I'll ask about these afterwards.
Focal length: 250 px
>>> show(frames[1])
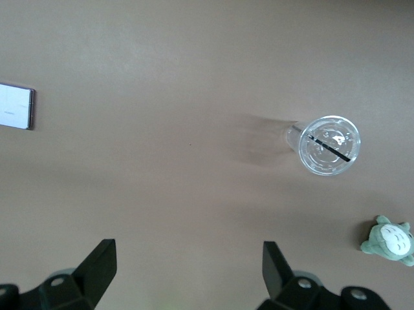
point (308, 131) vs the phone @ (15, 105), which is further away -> the phone @ (15, 105)
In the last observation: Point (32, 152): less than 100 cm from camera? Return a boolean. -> true
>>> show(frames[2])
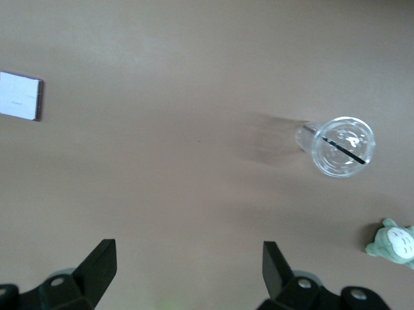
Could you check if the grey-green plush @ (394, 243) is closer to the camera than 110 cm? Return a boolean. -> true
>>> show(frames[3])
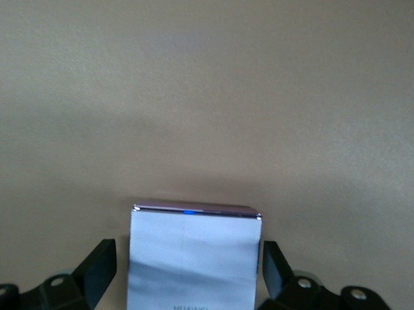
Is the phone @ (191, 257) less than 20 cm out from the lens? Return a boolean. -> true
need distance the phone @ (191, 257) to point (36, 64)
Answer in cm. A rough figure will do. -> 15 cm
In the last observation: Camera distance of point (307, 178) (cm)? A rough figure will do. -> 15 cm
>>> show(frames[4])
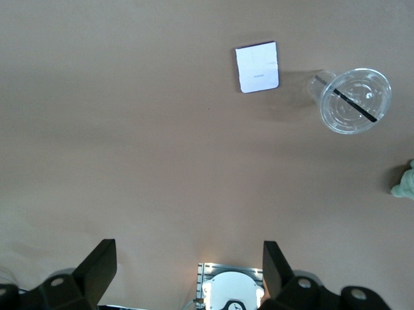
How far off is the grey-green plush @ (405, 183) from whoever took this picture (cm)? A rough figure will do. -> 53 cm
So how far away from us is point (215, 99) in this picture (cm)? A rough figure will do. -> 53 cm
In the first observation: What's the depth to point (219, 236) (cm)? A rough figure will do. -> 58 cm
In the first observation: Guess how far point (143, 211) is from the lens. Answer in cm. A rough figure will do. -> 57 cm
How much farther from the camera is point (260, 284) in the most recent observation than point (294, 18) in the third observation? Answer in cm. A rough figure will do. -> 60 cm
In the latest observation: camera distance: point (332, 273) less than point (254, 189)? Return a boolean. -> false
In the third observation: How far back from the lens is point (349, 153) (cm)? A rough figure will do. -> 15 cm
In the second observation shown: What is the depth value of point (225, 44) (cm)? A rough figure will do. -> 49 cm
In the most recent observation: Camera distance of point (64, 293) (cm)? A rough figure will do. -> 10 cm
